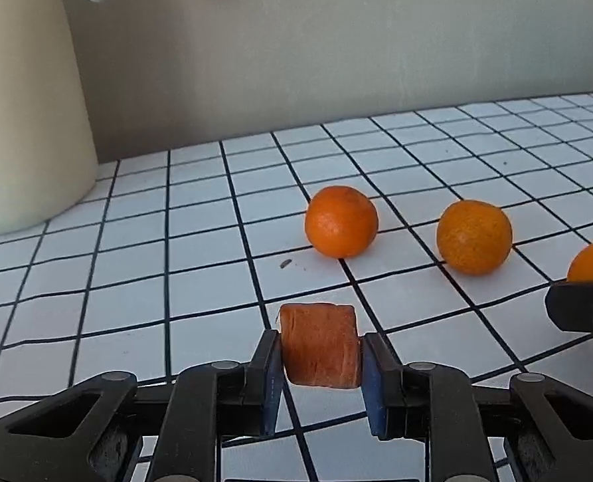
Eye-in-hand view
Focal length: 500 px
What's the depth to the cream jug located at (4, 51)?
280 mm.
nearer the camera? the checked tablecloth located at (163, 244) or the carrot chunk located at (321, 354)
The carrot chunk.
How much distance separates the camera from the spot at pixel (438, 71)?
496 mm.
For this image, determine the depth of the spot at pixel (199, 3).
416 mm.
Given the spot at pixel (151, 289) and the spot at pixel (129, 179), return the one farther from the camera.
The spot at pixel (129, 179).
From the camera's point of view, is the spot at pixel (339, 67) or the spot at pixel (188, 359) farther away?
The spot at pixel (339, 67).
Depth estimate for the spot at pixel (336, 100), please.
490 mm.
The carrot chunk located at (321, 354) to the checked tablecloth located at (163, 244), how far?
194 mm.
